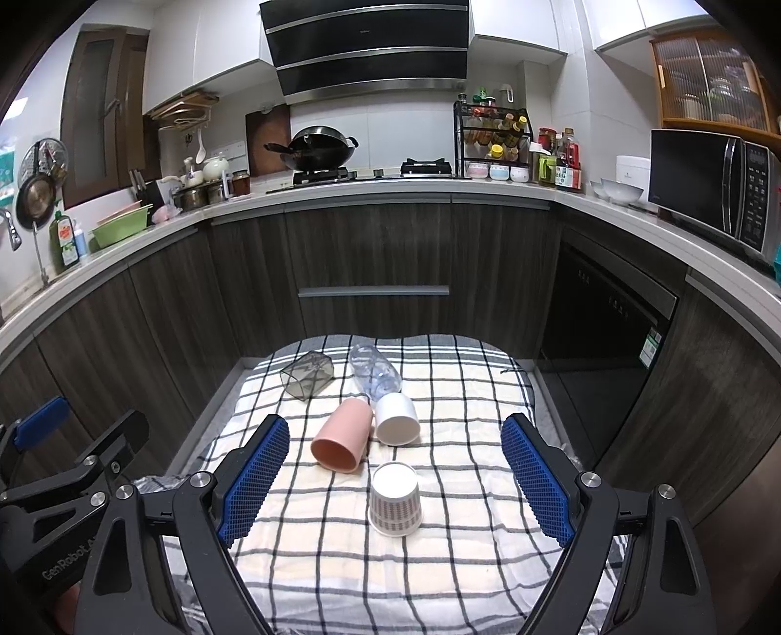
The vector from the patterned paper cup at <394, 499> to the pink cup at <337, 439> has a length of 13 cm.
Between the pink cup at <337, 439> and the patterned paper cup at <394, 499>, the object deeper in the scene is the pink cup.
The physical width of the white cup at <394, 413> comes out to 6 cm.
